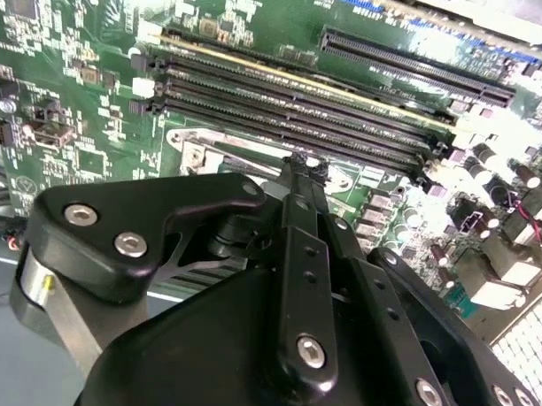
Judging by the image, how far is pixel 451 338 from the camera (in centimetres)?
9.2

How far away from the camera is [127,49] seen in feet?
0.53

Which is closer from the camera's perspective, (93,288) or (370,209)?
(93,288)

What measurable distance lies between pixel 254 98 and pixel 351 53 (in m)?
0.05

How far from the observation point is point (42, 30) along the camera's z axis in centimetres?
16.0

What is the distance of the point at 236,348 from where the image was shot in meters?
0.07

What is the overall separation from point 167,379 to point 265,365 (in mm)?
18

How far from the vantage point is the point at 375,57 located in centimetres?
14.8

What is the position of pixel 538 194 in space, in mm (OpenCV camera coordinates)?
(142, -5, 183)

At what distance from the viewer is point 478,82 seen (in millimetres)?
151

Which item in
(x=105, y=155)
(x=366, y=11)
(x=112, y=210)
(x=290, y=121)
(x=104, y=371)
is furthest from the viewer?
(x=105, y=155)

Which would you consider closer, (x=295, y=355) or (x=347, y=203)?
(x=295, y=355)

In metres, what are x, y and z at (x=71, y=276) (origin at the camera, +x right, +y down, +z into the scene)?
(-0.040, 0.015, 0.070)

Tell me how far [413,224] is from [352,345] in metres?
0.14

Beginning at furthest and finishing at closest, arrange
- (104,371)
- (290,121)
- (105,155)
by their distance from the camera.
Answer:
1. (105,155)
2. (290,121)
3. (104,371)

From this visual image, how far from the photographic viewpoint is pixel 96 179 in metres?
0.20

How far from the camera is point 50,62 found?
6.61 inches

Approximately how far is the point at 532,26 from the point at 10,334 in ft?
0.89

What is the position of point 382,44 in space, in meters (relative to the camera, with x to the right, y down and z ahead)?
(0.049, -0.069, 0.152)

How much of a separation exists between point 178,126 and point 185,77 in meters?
0.03

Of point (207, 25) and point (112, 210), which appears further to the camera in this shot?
point (207, 25)

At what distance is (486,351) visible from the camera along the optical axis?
90 mm
